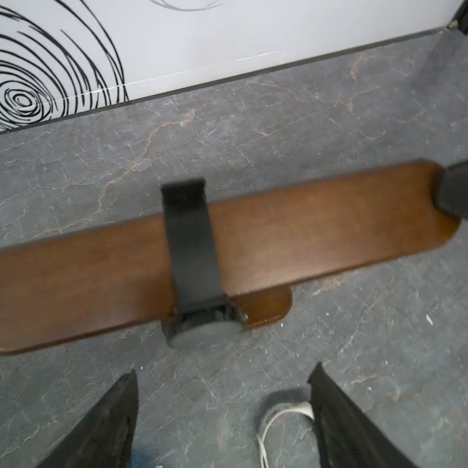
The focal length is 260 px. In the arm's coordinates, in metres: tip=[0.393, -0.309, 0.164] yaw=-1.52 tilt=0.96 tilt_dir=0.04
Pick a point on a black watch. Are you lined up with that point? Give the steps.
Black watch: at (192, 243)
Where the gripper would land if it went straight down: (219, 384)
Gap right in the picture ≈ -0.014 m
Gap up in the picture ≈ 0.053 m
Picture right, in the arm's axes = (cos(yaw), sin(yaw)) = (cos(-1.52), sin(-1.52)) = (0.051, -0.999)
Picture up, in the arm's axes = (-sin(yaw), cos(yaw)) = (0.999, 0.051)
Move = gap right * picture right + gap up * picture up = -0.014 * (0.051, -0.999) + 0.053 * (0.999, 0.051) = (0.052, 0.017) m
New position = tip + move = (0.393, -0.309) + (0.052, 0.017) = (0.445, -0.292) m
Distance to move = sqrt(0.052^2 + 0.017^2) = 0.055 m
Lined up (within 0.02 m)? 0.055 >= 0.02, so no
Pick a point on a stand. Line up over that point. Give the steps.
Stand: at (316, 231)
Where the gripper would land if it went straight down: (219, 384)
Gap right in the picture ≈ 0.046 m
Gap up in the picture ≈ 0.062 m
Picture right, in the arm's axes = (cos(yaw), sin(yaw)) = (cos(-1.52), sin(-1.52)) = (0.051, -0.999)
Picture up, in the arm's axes = (-sin(yaw), cos(yaw)) = (0.999, 0.051)
Move = gap right * picture right + gap up * picture up = 0.046 * (0.051, -0.999) + 0.062 * (0.999, 0.051) = (0.064, -0.043) m
New position = tip + move = (0.393, -0.309) + (0.064, -0.043) = (0.457, -0.352) m
Distance to move = sqrt(0.064^2 + (-0.043)^2) = 0.077 m
Lined up before the move (within 0.02 m)? 0.077 >= 0.02, so no
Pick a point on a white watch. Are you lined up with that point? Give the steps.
White watch: at (288, 407)
Where the gripper would land if it went straight down: (219, 384)
Gap right in the picture ≈ 0.056 m
Gap up in the picture ≈ -0.016 m
Picture right, in the arm's axes = (cos(yaw), sin(yaw)) = (cos(-1.52), sin(-1.52)) = (0.051, -0.999)
Picture up, in the arm's axes = (-sin(yaw), cos(yaw)) = (0.999, 0.051)
Move = gap right * picture right + gap up * picture up = 0.056 * (0.051, -0.999) + (-0.016) * (0.999, 0.051) = (-0.013, -0.057) m
New position = tip + move = (0.393, -0.309) + (-0.013, -0.057) = (0.380, -0.366) m
Distance to move = sqrt((-0.013)^2 + (-0.057)^2) = 0.058 m
Lined up (within 0.02 m)? 0.058 >= 0.02, so no
